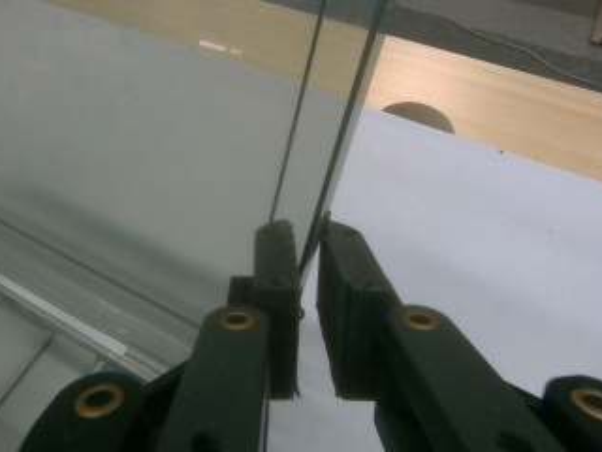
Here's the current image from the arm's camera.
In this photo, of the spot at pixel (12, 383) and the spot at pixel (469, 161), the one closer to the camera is the spot at pixel (12, 383).
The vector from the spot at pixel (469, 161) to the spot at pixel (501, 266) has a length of 60 mm.
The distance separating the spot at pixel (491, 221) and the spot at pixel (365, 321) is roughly 151 mm.
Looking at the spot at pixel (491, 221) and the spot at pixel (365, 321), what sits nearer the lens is the spot at pixel (365, 321).
